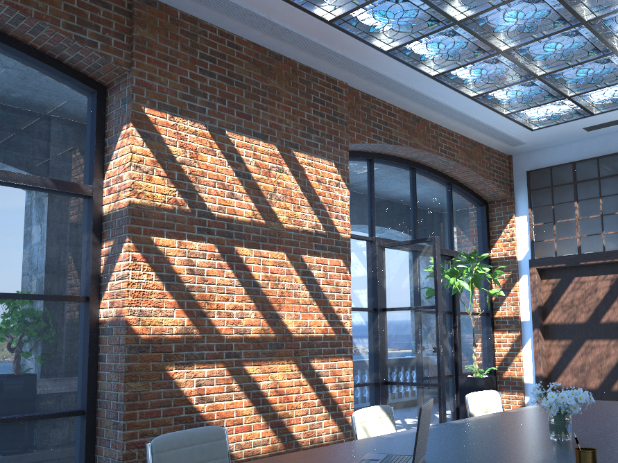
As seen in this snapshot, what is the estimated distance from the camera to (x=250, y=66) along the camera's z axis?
5.52 metres

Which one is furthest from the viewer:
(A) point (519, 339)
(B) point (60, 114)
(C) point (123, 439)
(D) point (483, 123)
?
(A) point (519, 339)

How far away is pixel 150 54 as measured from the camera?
4791mm

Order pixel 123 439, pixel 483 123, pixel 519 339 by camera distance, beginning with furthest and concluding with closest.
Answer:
pixel 519 339 > pixel 483 123 > pixel 123 439

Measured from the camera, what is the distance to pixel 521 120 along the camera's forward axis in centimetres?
762

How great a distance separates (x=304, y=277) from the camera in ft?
18.5

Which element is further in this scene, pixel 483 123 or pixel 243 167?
pixel 483 123

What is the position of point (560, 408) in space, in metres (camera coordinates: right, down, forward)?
(1.36, 0.96, 3.24)

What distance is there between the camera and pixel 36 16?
4231 mm

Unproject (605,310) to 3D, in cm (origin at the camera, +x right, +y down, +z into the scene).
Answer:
(386, 103, 785)

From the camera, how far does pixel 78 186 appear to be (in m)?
4.68

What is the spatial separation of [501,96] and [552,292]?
3043 mm

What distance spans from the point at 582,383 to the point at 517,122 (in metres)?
3.53

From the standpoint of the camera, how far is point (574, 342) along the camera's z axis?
8.07m

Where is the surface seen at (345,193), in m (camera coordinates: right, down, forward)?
(0.36, -0.38, 6.21)

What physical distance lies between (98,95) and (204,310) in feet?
6.10

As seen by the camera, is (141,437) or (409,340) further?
(409,340)

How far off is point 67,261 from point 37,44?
1568mm

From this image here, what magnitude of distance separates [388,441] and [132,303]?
2.12m

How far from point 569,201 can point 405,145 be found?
8.97 feet

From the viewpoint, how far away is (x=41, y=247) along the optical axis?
4.49 metres

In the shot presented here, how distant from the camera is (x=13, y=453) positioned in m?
4.15

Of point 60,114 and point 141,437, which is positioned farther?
point 60,114
